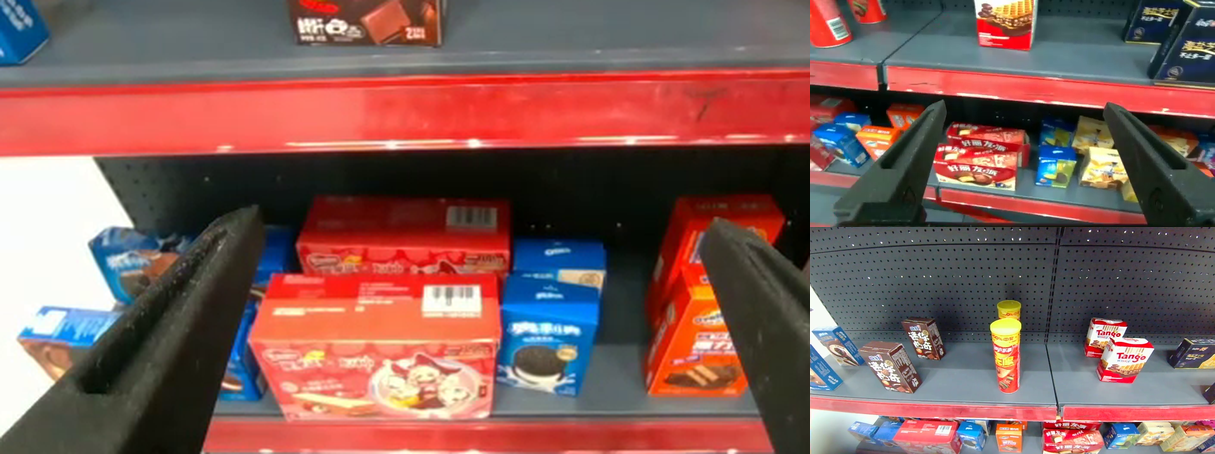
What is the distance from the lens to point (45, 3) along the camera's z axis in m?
0.44

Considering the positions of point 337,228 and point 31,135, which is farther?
point 337,228

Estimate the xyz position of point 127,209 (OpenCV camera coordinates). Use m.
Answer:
(-0.413, -0.026, 0.865)

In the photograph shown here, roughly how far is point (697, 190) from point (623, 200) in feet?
0.33

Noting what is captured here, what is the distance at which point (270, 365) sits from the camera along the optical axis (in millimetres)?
567

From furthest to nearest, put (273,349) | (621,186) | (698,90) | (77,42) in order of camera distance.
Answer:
(621,186) → (273,349) → (77,42) → (698,90)

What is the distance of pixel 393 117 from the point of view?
33.4cm

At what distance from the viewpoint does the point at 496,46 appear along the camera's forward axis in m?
0.34

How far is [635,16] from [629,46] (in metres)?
0.04

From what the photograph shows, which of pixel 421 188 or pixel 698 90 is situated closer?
pixel 698 90

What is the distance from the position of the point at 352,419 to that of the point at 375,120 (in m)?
0.40

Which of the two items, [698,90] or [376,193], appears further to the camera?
[376,193]

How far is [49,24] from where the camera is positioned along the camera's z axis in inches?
16.30

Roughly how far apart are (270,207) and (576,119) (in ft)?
1.89

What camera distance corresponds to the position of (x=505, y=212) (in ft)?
2.13

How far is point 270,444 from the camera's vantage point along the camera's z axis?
648 millimetres

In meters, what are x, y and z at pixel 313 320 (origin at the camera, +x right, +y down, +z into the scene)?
(-0.090, 0.093, 0.554)

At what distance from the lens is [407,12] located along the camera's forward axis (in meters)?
0.34

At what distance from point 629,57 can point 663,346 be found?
372 millimetres

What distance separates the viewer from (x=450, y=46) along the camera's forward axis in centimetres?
34.8

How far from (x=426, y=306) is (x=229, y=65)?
0.974 feet

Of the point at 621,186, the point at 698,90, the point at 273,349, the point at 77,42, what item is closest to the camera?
the point at 698,90

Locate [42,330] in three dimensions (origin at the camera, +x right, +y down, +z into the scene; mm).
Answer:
(-449, 131, 710)
